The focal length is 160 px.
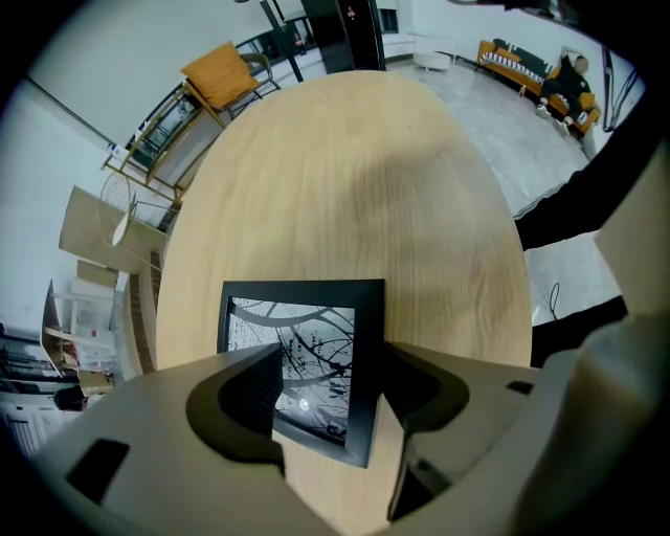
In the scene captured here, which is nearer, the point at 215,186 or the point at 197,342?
the point at 197,342

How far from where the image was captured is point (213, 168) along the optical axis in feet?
0.823

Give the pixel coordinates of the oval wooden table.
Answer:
(344, 177)

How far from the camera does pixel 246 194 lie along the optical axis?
0.196 meters

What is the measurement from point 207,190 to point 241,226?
6.15 inches

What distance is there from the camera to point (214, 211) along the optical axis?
207 mm

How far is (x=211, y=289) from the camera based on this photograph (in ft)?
0.560

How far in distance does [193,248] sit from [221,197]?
9.4 centimetres

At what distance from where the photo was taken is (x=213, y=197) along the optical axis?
219 mm

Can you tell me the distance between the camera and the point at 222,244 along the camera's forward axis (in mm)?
184

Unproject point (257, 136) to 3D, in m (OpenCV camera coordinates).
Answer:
(-0.150, -0.257, 0.238)

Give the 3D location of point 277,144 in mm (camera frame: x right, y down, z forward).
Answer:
(-90, -199, 210)

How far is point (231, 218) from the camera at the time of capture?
0.192 metres

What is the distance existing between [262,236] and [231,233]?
54mm

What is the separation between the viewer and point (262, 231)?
0.560 ft

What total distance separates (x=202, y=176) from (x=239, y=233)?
9.33 inches
